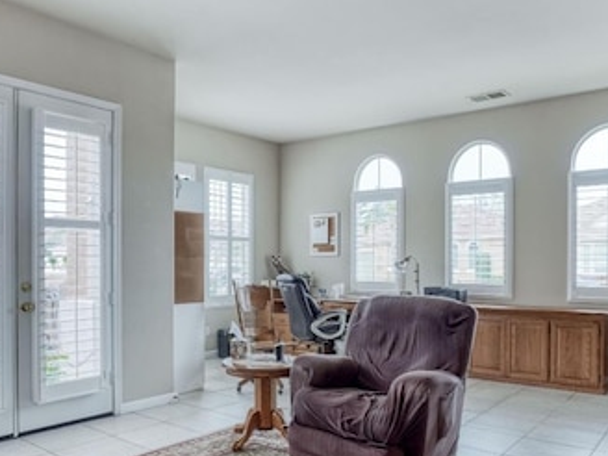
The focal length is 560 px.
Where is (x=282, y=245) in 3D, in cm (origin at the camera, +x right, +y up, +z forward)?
(-31, -28, 809)

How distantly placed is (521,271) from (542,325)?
768 mm

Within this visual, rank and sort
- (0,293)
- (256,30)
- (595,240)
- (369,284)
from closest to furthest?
(0,293), (256,30), (595,240), (369,284)

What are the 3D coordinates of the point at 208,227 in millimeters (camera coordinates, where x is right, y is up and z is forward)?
(-1217, -7, 7094)

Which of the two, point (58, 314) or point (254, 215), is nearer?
point (58, 314)

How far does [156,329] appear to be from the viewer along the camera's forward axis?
463cm

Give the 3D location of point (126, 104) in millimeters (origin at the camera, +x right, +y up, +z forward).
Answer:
(-1420, 972, 4539)

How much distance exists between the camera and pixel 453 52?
4719 millimetres

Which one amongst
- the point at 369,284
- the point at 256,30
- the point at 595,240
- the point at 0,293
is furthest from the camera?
the point at 369,284

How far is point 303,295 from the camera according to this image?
5219 millimetres

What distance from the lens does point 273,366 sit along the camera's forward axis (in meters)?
3.57

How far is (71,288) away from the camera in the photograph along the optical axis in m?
4.00

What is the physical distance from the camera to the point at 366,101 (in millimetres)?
6130

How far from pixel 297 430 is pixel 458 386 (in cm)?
95

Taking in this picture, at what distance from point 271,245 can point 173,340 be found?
10.9 feet

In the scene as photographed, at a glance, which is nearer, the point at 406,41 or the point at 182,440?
the point at 182,440

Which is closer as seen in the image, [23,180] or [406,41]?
[23,180]

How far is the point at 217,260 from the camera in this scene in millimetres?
7195

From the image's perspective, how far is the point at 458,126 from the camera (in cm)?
658

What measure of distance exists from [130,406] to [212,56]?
2.97 meters

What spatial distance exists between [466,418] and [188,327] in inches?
99.0

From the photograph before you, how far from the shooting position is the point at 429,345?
3.29 meters

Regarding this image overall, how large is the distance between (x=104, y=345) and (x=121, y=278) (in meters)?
0.53
